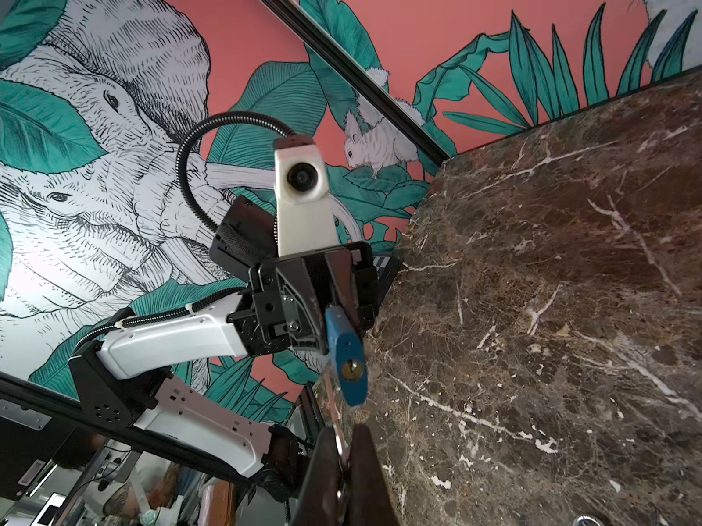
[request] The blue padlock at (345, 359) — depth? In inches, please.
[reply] 5.3 in.
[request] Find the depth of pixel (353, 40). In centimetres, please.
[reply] 72.5 cm.
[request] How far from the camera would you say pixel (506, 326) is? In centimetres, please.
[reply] 41.0 cm.
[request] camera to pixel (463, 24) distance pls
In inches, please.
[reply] 21.5 in.
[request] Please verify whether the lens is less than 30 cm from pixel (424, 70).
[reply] No.
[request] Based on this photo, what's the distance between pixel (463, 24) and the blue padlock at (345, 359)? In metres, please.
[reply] 0.633 m.
